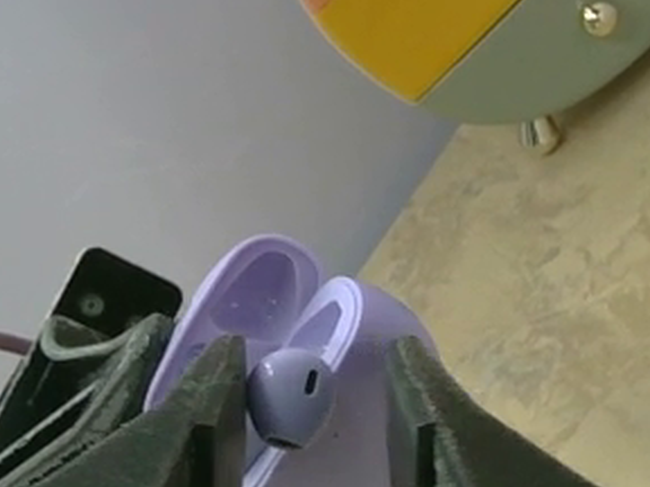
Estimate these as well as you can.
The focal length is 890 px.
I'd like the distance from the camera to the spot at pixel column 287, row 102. 69.5 centimeters
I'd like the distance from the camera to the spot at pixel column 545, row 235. 52.4 centimeters
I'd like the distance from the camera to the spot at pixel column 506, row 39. 51.1 centimeters
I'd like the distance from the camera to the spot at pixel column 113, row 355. 20.6 centimeters
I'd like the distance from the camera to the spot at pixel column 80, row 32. 63.9 centimeters
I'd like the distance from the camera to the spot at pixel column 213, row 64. 67.2 centimeters
